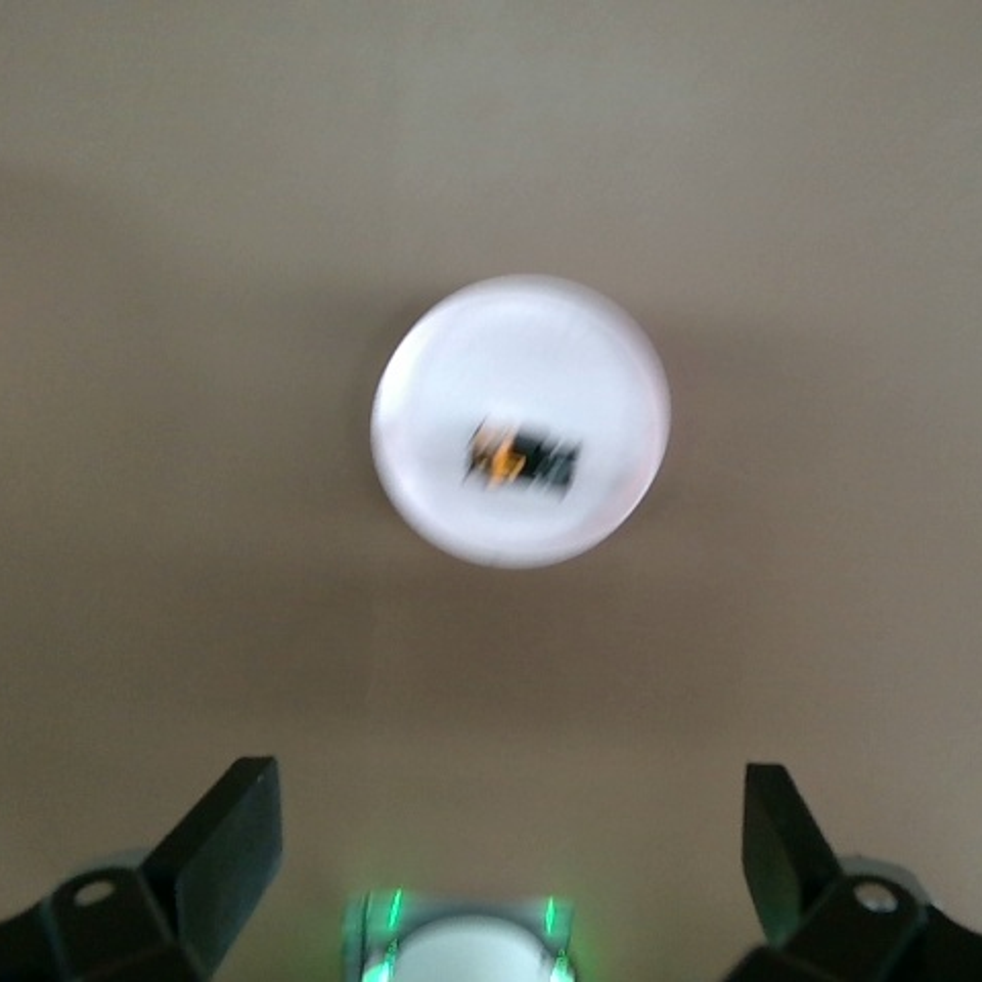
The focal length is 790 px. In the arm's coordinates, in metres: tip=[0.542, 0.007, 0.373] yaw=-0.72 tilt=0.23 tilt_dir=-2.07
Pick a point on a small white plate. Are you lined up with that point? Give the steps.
Small white plate: at (532, 359)
Where the gripper would land: (518, 392)
Error right in the image: about 0.009 m
Error up in the image: about 0.021 m
Image right, in the arm's axes = (cos(yaw), sin(yaw)) = (cos(-0.72), sin(-0.72)) = (0.752, -0.659)
Image up, in the arm's axes = (-sin(yaw), cos(yaw)) = (0.659, 0.752)
Move = error right * image right + error up * image up = 0.009 * (0.752, -0.659) + 0.021 * (0.659, 0.752) = (0.021, 0.010) m
New position = tip + move = (0.542, 0.007) + (0.021, 0.010) = (0.563, 0.017) m
Length of the move = sqrt(0.021^2 + 0.010^2) = 0.023 m
Lined up (within 0.02 m)? 0.023 >= 0.02, so no
